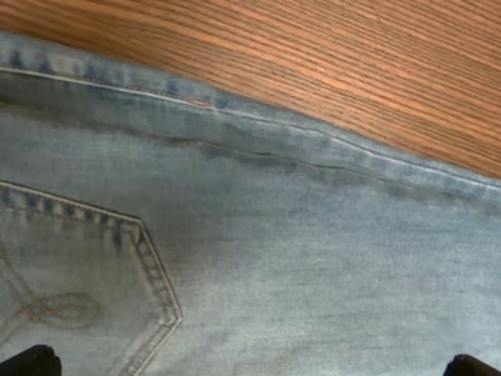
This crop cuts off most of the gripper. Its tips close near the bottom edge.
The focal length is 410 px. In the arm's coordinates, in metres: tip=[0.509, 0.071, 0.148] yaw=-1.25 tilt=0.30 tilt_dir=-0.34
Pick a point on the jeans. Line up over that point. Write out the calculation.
Jeans: at (256, 267)
Where the gripper would land: (204, 225)
Gap right in the image ~ 0.033 m
Gap up in the image ~ -0.029 m
Image right, in the arm's axes = (cos(yaw), sin(yaw)) = (cos(-1.25), sin(-1.25)) = (0.315, -0.949)
Image up, in the arm's axes = (-sin(yaw), cos(yaw)) = (0.949, 0.315)
Move = gap right * image right + gap up * image up = 0.033 * (0.315, -0.949) + (-0.029) * (0.949, 0.315) = (-0.017, -0.040) m
Target = tip + move = (0.509, 0.071) + (-0.017, -0.040) = (0.492, 0.031) m
Distance to move = sqrt((-0.017)**2 + (-0.040)**2) = 0.043 m
Lined up to begin with (within 0.02 m)? 0.043 >= 0.02, so no
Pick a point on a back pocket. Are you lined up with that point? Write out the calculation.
Back pocket: at (20, 269)
Where the gripper would land: (204, 225)
Gap right in the image ~ -0.105 m
Gap up in the image ~ -0.023 m
Image right, in the arm's axes = (cos(yaw), sin(yaw)) = (cos(-1.25), sin(-1.25)) = (0.315, -0.949)
Image up, in the arm's axes = (-sin(yaw), cos(yaw)) = (0.949, 0.315)
Move = gap right * image right + gap up * image up = -0.105 * (0.315, -0.949) + (-0.023) * (0.949, 0.315) = (-0.055, 0.092) m
Target = tip + move = (0.509, 0.071) + (-0.055, 0.092) = (0.454, 0.163) m
Distance to move = sqrt((-0.055)**2 + 0.092**2) = 0.107 m
Lined up (within 0.02 m)? 0.107 >= 0.02, so no
